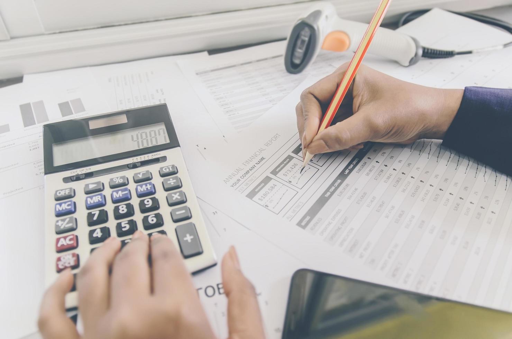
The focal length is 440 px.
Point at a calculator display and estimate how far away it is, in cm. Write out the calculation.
Location: (109, 144)
Edges: (53, 154), (166, 131)
Size in the image = √((166 − 53)² + (154 − 131)²) = 115 px
Real size ≈ 8.5 cm
Distance from the camera = focal length × real size ÷ size in the image = 440 × 8.5 ÷ 115 = 32.5 cm
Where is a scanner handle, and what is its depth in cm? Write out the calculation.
Location: (382, 42)
Edges: (334, 24), (420, 55)
Size in the image = √((420 − 334)² + (55 − 24)²) = 91 px
Real size ≈ 8.9 cm
Distance from the camera = focal length × real size ÷ size in the image = 440 × 8.9 ÷ 91 = 43.0 cm
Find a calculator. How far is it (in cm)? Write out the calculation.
Location: (118, 188)
Edges: (44, 180), (197, 199)
Size in the image = √((197 − 44)² + (199 − 180)²) = 154 px
Real size ≈ 10.4 cm
Distance from the camera = focal length × real size ÷ size in the image = 440 × 10.4 ÷ 154 = 29.7 cm
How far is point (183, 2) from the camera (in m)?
0.433
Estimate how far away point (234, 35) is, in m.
0.457
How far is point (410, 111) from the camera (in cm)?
32.9
